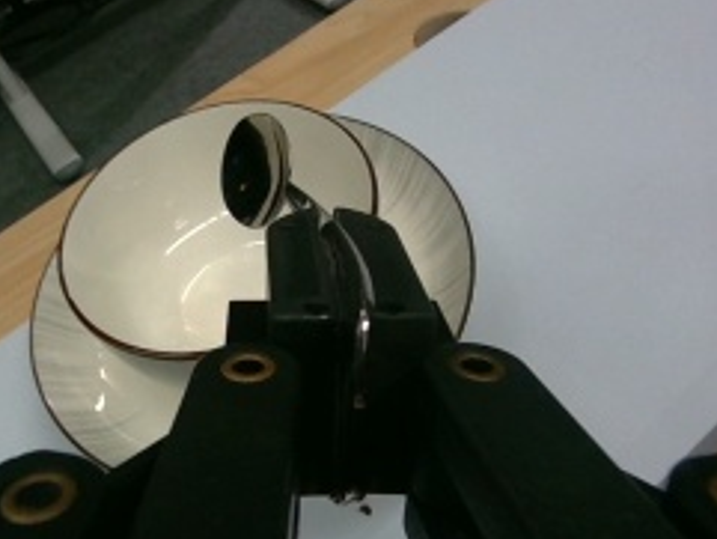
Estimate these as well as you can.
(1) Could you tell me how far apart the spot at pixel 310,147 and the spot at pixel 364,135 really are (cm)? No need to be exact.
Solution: The estimated distance from the spot at pixel 364,135 to the spot at pixel 310,147 is 5 cm.
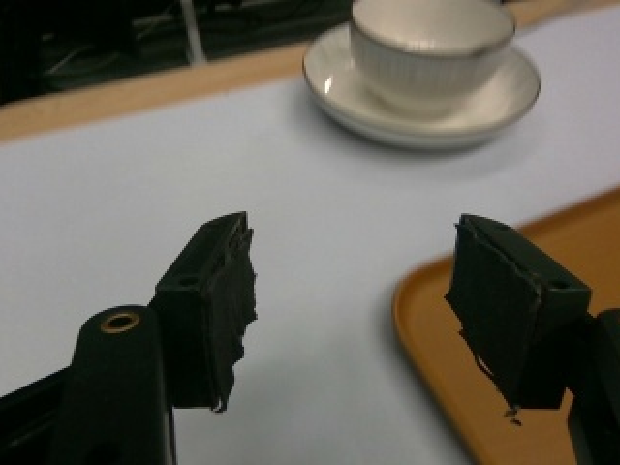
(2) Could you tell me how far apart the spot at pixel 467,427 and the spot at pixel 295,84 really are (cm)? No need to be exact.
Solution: The estimated distance from the spot at pixel 295,84 to the spot at pixel 467,427 is 30 cm.
